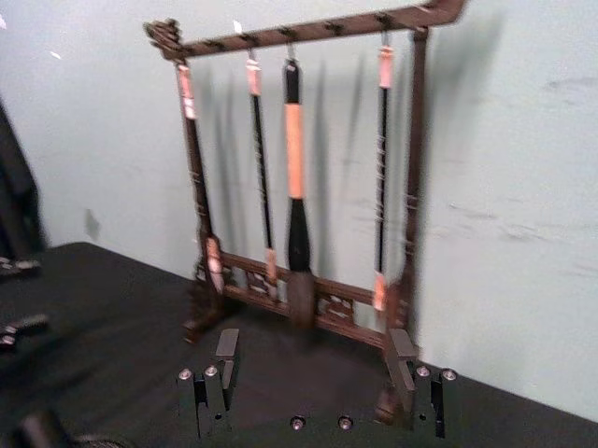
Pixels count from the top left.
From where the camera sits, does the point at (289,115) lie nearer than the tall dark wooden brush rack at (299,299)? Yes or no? Yes.
